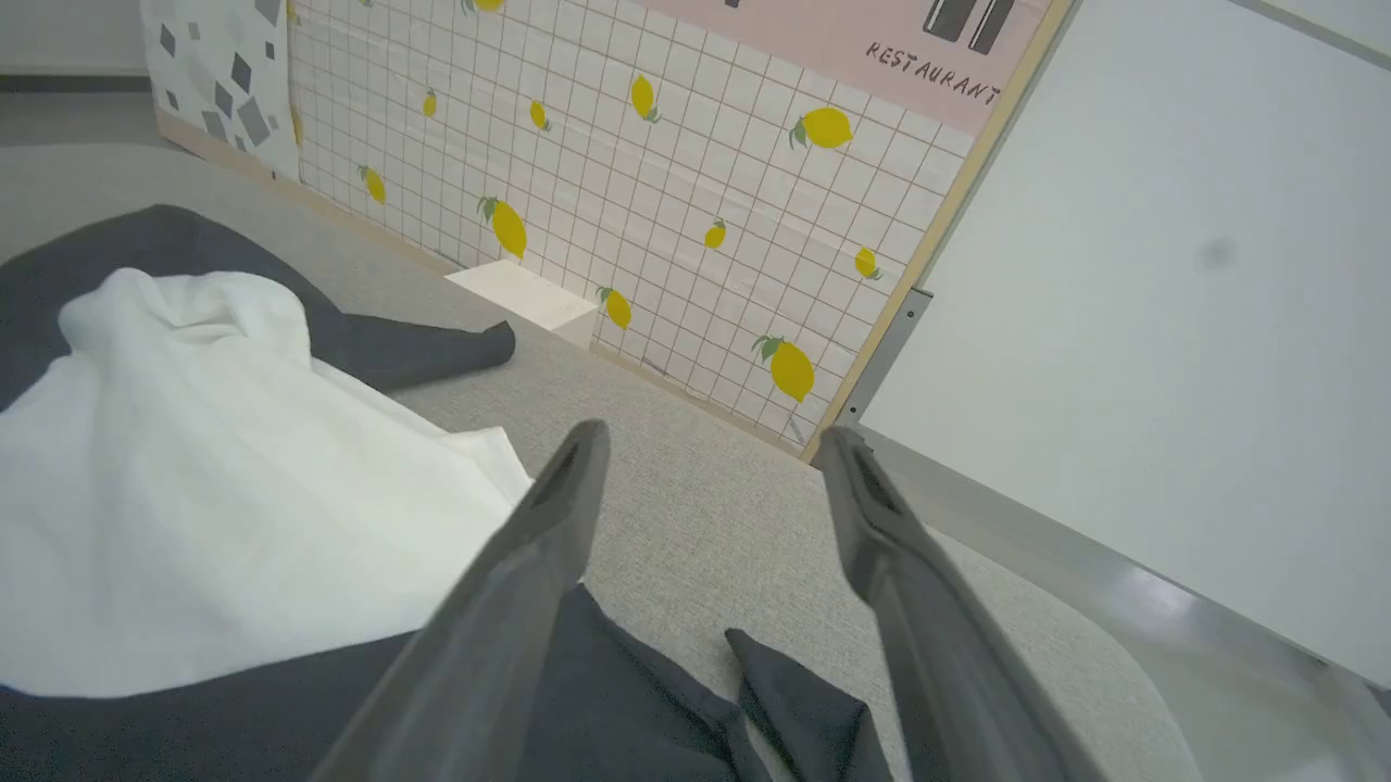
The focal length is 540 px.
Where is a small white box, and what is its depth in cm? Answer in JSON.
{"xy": [500, 280], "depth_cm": 99.7}
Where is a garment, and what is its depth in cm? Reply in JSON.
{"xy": [161, 240], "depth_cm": 32.0}
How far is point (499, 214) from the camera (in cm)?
103.7
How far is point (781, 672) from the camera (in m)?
0.243
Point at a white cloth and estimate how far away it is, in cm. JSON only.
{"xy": [306, 474], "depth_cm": 23.1}
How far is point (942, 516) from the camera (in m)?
1.058
